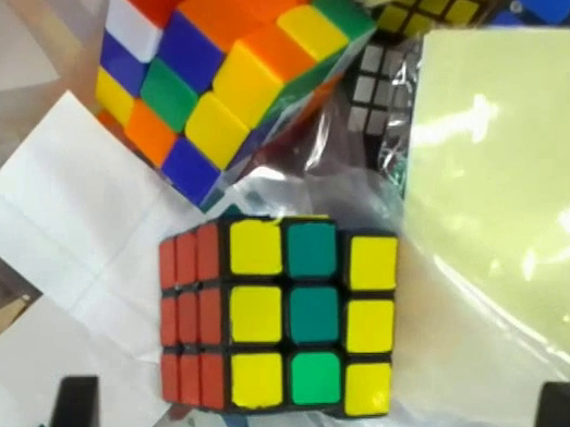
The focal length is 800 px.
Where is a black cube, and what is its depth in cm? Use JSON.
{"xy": [280, 315], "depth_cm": 22.5}
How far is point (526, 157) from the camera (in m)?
0.222
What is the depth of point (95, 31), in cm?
24.4
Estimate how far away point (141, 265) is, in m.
0.270
